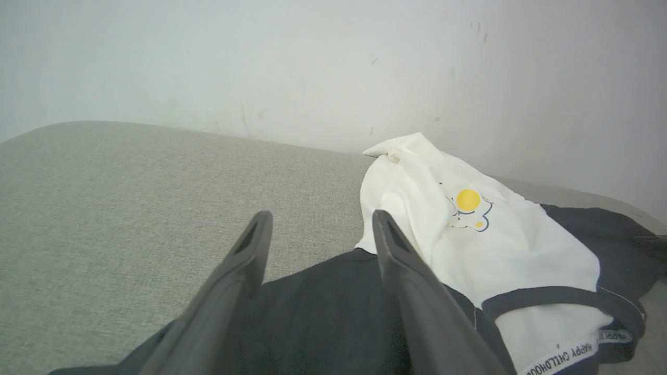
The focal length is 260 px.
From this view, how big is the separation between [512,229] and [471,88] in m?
0.338

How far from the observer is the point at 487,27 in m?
0.420

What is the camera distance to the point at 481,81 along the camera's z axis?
472mm

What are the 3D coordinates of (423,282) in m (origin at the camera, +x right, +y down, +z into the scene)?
(0.025, 0.027, 0.070)

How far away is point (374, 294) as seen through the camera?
0.589 ft

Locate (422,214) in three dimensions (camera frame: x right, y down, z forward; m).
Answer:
(0.083, 0.030, 0.235)

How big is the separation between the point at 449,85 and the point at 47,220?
570mm

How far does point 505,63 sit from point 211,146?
20.25 inches

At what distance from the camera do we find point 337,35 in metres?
0.431

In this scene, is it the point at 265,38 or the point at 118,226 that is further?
the point at 265,38

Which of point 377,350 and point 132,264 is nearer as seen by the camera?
point 377,350

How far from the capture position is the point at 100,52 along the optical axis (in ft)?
1.451

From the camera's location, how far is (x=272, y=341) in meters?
0.146

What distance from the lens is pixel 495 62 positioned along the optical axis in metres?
0.453

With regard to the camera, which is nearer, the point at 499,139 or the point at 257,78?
the point at 257,78

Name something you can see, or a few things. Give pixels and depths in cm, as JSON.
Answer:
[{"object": "wall", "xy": [312, 63], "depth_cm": 45.7}]

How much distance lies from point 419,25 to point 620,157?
0.571 m

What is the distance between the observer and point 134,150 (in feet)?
1.018
